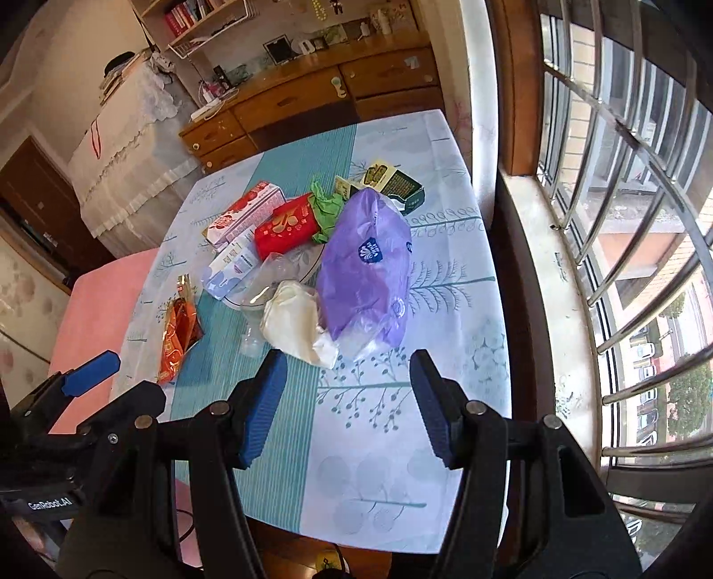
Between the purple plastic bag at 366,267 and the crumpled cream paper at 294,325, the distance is 9.2 cm.
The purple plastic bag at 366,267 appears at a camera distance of 22.4 cm.
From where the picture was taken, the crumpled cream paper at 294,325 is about 25.9 cm away.
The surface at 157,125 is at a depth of 100.3 cm.
